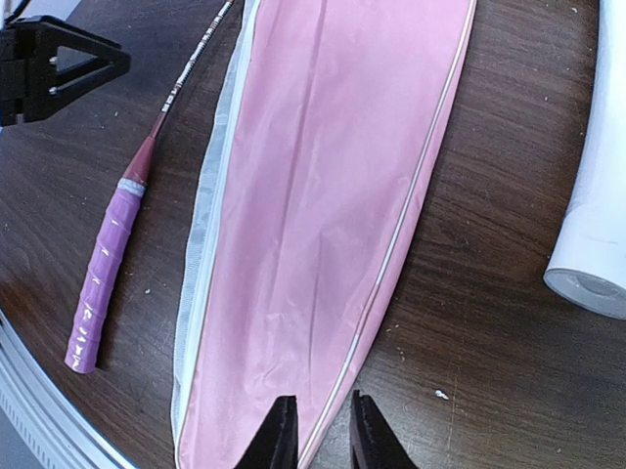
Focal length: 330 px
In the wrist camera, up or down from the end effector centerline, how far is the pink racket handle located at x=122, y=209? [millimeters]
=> Approximately 10 millimeters up.
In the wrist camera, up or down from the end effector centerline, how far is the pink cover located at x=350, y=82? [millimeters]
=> Approximately 97 millimeters up.
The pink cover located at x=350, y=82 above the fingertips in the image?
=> Yes.
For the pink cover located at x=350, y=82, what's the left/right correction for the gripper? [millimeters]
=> It's 21 millimeters to the right.
